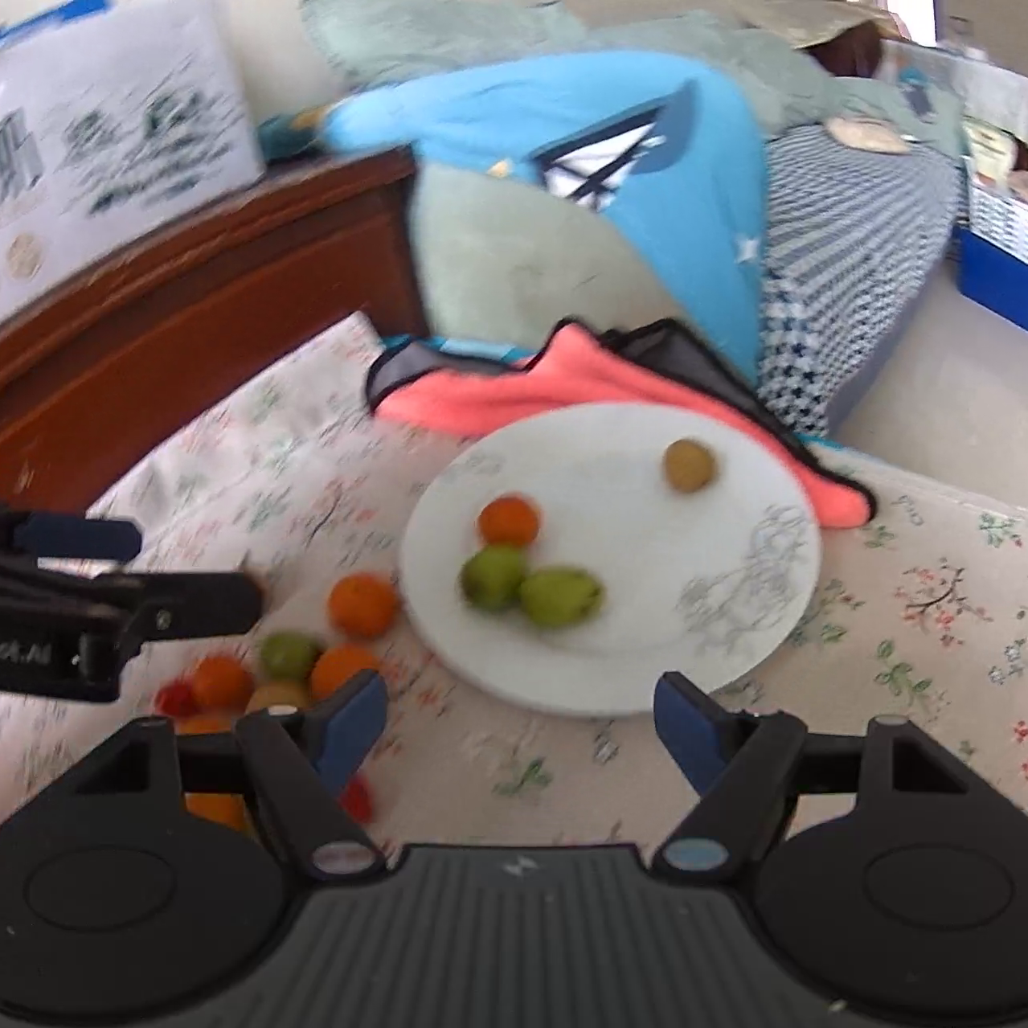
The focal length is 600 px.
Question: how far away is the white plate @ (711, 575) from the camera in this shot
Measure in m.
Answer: roughly 0.270 m

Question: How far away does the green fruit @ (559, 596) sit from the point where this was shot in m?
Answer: roughly 0.247 m

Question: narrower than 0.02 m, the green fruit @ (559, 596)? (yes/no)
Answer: no

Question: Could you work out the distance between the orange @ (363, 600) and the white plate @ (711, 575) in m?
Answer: roughly 0.162 m

